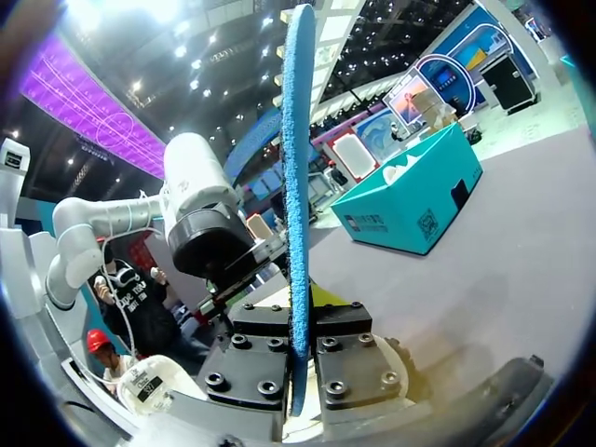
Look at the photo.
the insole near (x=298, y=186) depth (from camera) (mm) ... 64
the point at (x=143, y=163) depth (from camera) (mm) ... 5341
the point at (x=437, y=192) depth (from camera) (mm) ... 296
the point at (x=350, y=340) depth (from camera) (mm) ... 66
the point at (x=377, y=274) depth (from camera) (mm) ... 359
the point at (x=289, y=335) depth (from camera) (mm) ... 73
